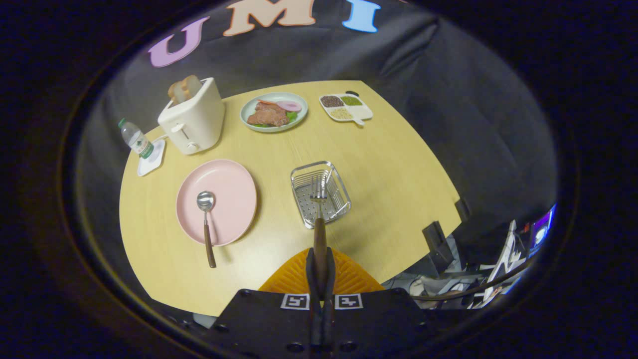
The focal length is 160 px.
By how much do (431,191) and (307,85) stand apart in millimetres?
616

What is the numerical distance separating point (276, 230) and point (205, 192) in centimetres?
18.8

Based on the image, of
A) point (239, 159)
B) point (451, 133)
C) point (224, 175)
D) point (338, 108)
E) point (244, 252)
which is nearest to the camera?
point (244, 252)

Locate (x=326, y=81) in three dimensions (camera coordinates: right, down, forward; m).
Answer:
(0.016, -0.523, 0.566)

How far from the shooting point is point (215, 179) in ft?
1.026

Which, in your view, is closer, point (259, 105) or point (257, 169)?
point (257, 169)

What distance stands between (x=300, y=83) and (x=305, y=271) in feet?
2.290

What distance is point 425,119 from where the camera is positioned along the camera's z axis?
654 mm

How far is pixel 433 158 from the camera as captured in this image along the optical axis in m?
0.453

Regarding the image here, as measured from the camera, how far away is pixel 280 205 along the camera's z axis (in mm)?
325

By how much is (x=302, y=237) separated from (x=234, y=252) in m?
0.145

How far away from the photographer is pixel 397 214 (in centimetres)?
34.7

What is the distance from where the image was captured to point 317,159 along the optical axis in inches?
15.26

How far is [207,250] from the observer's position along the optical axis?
0.700 feet

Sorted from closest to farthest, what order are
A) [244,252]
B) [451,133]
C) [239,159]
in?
[244,252]
[239,159]
[451,133]

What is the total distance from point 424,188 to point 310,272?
0.419 m

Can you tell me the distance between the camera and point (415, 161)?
432mm

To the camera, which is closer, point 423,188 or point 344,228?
point 344,228

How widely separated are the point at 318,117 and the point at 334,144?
123 millimetres

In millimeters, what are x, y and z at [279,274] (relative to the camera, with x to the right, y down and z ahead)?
(-30, 71, 95)

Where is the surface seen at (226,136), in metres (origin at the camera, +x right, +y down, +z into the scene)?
(-0.265, -0.156, 0.373)

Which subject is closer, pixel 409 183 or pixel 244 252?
pixel 244 252

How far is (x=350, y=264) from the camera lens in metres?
0.111
